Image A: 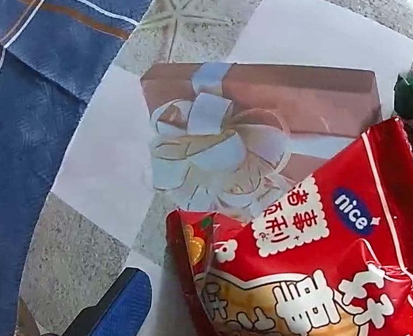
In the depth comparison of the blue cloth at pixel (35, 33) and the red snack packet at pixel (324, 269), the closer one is the red snack packet.
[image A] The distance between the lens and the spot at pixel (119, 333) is 9.2 centimetres.
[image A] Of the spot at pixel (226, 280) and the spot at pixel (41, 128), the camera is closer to the spot at pixel (226, 280).
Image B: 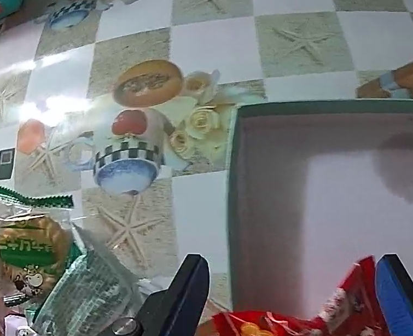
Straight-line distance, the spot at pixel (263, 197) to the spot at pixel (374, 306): 9.1 centimetres.
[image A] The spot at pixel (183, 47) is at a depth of 13.5 centimetres.
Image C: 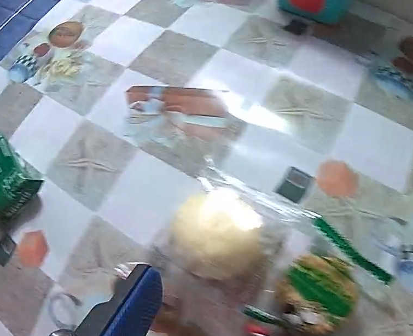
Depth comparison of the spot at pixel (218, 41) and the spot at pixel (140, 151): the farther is the spot at pixel (218, 41).
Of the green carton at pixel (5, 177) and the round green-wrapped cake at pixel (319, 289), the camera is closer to the round green-wrapped cake.
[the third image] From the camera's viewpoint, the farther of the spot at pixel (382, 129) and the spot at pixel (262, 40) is the spot at pixel (262, 40).
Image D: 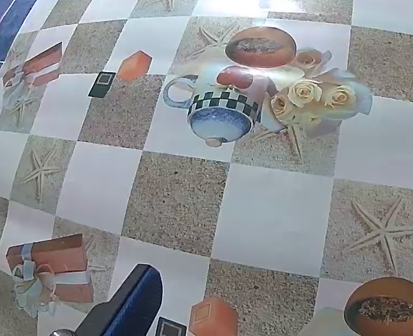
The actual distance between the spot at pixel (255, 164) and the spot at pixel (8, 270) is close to 23.3 centimetres.
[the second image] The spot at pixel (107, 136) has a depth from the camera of 23.4 centimetres.
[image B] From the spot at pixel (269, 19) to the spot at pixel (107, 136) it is 15.1 centimetres.
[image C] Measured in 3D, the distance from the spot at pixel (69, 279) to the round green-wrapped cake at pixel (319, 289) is 17.8 centimetres.
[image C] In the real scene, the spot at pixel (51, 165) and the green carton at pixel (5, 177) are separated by 4.5 centimetres, point to point.
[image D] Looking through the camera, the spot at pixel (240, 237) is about 20.3 centimetres away.
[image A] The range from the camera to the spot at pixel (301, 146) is 11.6 centimetres.
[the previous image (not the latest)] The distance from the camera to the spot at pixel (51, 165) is 27.3 centimetres.
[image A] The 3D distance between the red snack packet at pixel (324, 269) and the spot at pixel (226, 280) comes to 2.6 centimetres.
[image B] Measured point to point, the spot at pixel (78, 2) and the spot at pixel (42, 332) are 28.4 centimetres apart.
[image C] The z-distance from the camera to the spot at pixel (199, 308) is 21.0 centimetres.
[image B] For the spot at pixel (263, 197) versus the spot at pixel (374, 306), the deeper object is the spot at pixel (263, 197).
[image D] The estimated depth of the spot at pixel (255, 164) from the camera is 21.5 centimetres.
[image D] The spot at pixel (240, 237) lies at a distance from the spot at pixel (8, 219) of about 21.7 centimetres.
